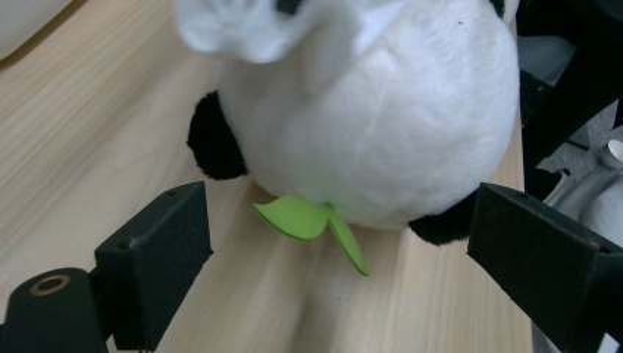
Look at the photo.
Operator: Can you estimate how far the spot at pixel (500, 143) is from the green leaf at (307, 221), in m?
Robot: 0.076
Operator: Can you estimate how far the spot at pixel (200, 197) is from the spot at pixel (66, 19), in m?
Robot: 0.222
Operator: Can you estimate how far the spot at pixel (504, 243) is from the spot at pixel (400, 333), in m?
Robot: 0.114
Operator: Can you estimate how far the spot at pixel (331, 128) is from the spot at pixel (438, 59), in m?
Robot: 0.041
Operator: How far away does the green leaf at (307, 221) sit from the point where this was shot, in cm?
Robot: 11.1
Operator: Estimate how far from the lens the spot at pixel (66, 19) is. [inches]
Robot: 8.6
